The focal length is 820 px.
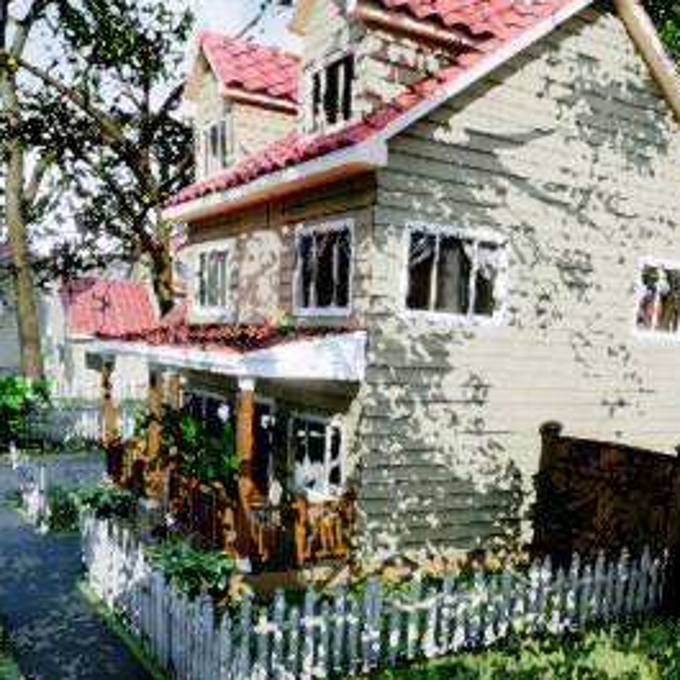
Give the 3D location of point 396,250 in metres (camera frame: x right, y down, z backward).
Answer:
(0.85, -1.21, -12.45)

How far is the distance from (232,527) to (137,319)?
4160 cm

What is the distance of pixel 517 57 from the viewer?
44.0 feet

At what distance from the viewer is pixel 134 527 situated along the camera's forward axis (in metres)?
14.8

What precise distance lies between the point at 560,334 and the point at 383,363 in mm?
3562

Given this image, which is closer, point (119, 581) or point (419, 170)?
point (119, 581)

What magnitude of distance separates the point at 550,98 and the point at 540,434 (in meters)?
5.31

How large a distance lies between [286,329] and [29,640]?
6.24 m

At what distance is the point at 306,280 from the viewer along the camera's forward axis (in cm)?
1449

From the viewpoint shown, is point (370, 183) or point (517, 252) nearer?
point (370, 183)

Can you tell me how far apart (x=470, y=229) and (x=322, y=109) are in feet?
9.94

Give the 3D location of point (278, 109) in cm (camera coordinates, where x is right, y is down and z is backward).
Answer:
(-115, -432, -1750)

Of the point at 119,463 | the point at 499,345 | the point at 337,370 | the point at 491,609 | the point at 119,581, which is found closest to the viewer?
the point at 491,609

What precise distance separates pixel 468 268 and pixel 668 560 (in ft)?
27.7

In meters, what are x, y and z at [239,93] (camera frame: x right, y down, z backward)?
(-1.83, -4.44, -16.96)

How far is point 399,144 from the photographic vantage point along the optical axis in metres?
12.4

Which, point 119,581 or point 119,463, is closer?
point 119,581

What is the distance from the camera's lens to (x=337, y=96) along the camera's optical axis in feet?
48.4

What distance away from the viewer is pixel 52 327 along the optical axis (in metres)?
54.9

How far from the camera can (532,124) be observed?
13.6m

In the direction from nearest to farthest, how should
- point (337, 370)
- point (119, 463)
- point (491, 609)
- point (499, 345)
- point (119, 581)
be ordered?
1. point (491, 609)
2. point (119, 581)
3. point (337, 370)
4. point (499, 345)
5. point (119, 463)

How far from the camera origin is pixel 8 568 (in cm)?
1279

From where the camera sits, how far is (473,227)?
13.1m
